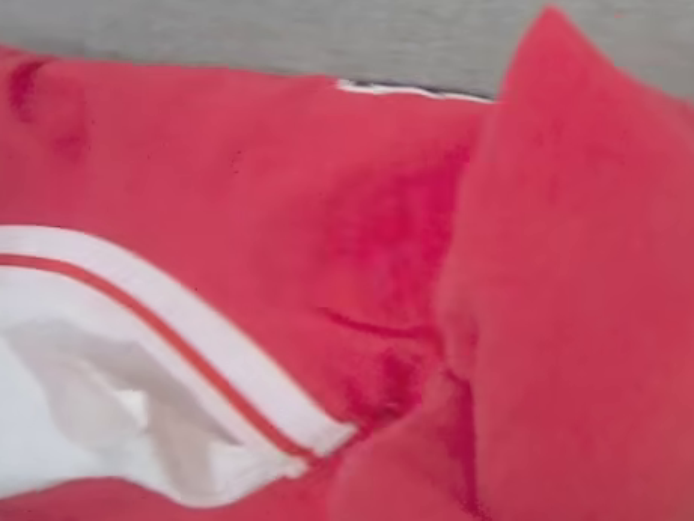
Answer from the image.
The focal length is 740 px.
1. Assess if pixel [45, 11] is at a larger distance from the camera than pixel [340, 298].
Yes.
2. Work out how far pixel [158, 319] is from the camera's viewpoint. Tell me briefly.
Seen from the camera, pixel [158, 319] lies at a depth of 195 mm.
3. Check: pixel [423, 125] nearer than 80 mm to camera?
No.
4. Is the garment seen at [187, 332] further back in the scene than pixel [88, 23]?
No.
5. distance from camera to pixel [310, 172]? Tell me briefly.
Relative to the camera, pixel [310, 172] sits at a depth of 183 mm.
